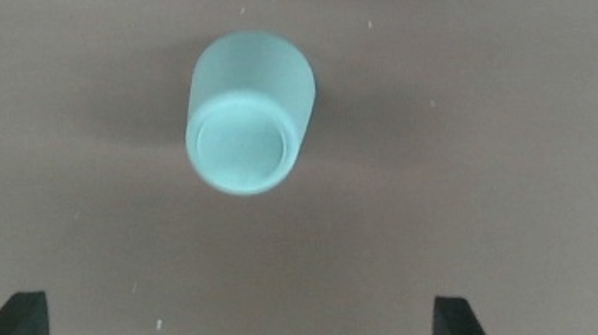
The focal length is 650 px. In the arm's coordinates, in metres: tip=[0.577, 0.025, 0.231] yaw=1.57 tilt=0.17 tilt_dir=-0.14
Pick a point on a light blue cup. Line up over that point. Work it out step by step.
Light blue cup: pixel (255, 85)
Going straight down, the gripper lands at: (273, 100)
Gap right in the image ≈ -0.010 m
Gap up in the image ≈ 0.005 m
Image right, in the arm's axes = (cos(yaw), sin(yaw)) = (cos(1.57), sin(1.57)) = (0.001, 1.000)
Image up, in the arm's axes = (-sin(yaw), cos(yaw)) = (-1.000, 0.001)
Move = gap right × image right + gap up × image up = -0.010 × (0.001, 1.000) + 0.005 × (-1.000, 0.001) = (-0.005, -0.010) m
New position = tip + move = (0.577, 0.025) + (-0.005, -0.010) = (0.572, 0.015) m
Distance to move = √((-0.005)² + (-0.010)²) = 0.011 m
Lined up before moving (within 0.02 m)? 0.011 < 0.02, so yes
